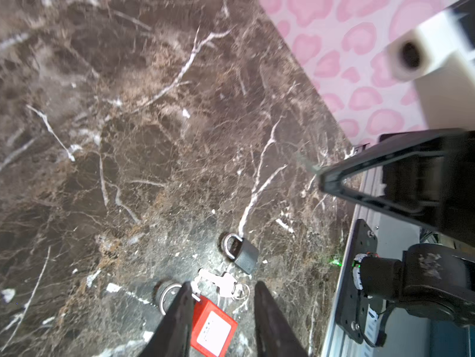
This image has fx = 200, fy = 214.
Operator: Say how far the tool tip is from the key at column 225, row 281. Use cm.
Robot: 15.4 centimetres
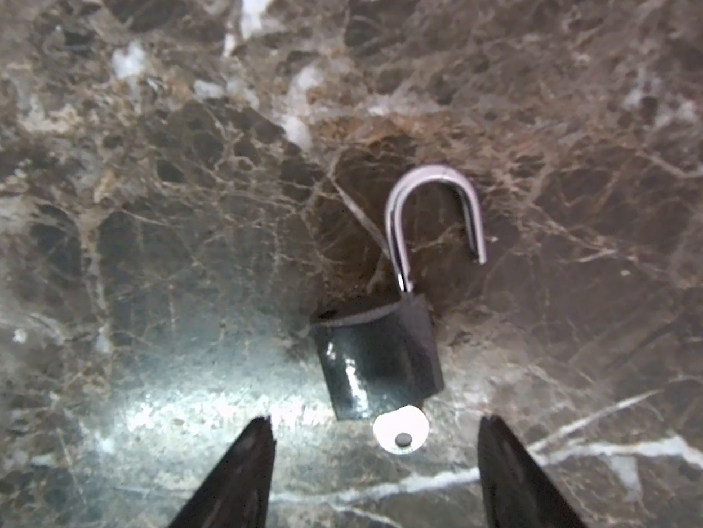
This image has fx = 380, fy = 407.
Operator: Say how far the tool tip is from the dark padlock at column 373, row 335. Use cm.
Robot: 2.3 centimetres
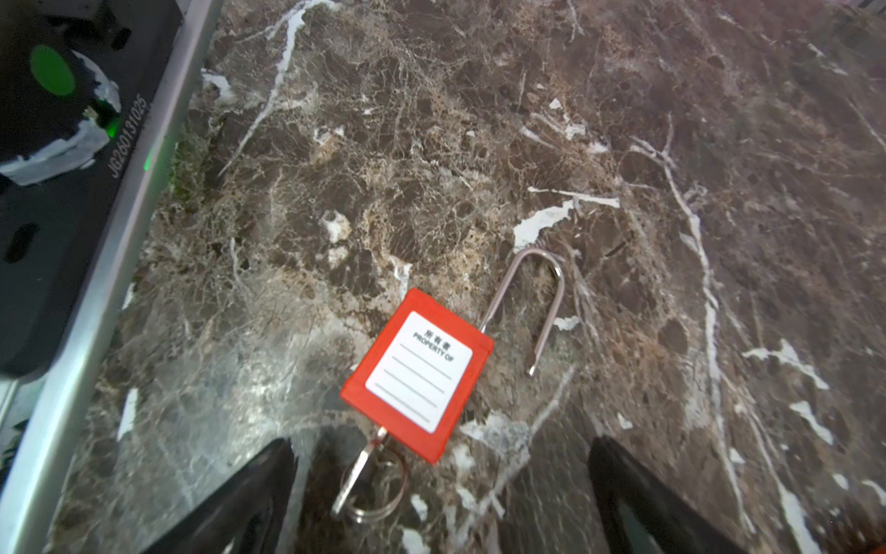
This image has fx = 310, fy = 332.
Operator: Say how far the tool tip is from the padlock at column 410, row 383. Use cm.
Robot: 2.3 centimetres
